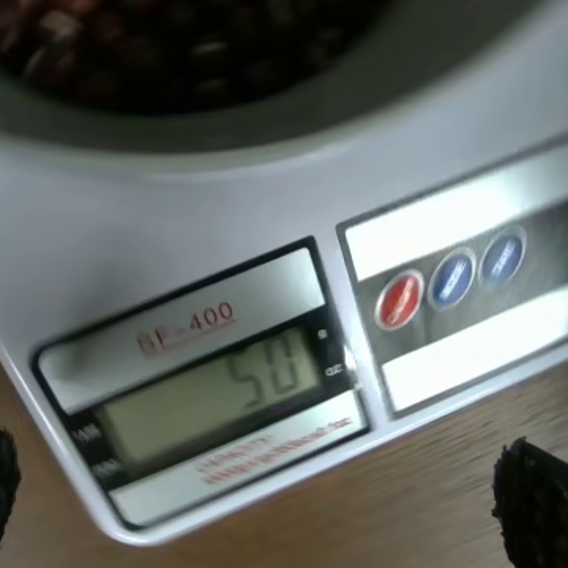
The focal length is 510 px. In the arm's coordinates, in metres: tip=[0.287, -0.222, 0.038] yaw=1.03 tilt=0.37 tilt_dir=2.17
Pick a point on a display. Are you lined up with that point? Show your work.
Display: at (259, 376)
Spot straight below the gripper: (242, 408)
Offset right in the picture ≈ 0.004 m
Offset up in the picture ≈ 0.008 m
Picture right, in the arm's axes = (cos(yaw), sin(yaw)) = (cos(1.03), sin(1.03)) = (0.515, 0.857)
Picture up, in the arm's axes = (-sin(yaw), cos(yaw)) = (-0.857, 0.515)
Move = offset right × picture right + offset up × picture up = 0.004 × (0.515, 0.857) + 0.008 × (-0.857, 0.515) = (-0.005, 0.008) m
Target = tip + move = (0.287, -0.222) + (-0.005, 0.008) = (0.282, -0.214) m
Length of the move = √((-0.005)² + 0.008²) = 0.009 m
Lined up (within 0.02 m)? 0.009 < 0.02, so yes
